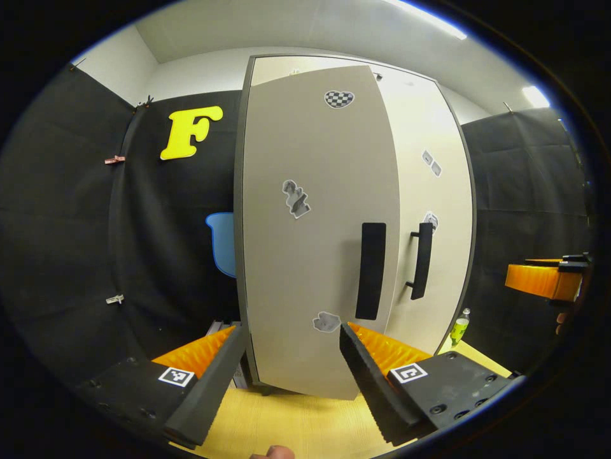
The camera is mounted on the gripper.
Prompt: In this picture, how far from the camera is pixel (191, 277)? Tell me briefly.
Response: Around 0.801 meters.

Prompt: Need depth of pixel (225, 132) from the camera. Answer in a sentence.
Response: The camera is 0.813 meters from pixel (225, 132).

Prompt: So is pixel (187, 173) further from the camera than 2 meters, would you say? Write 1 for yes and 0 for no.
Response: 0

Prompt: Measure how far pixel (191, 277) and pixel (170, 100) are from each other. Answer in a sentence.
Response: It's about 1.101 meters.

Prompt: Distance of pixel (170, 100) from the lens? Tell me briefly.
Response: Depth: 0.715 meters.

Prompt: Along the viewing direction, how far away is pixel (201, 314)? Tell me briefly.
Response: 0.809 meters, roughly.

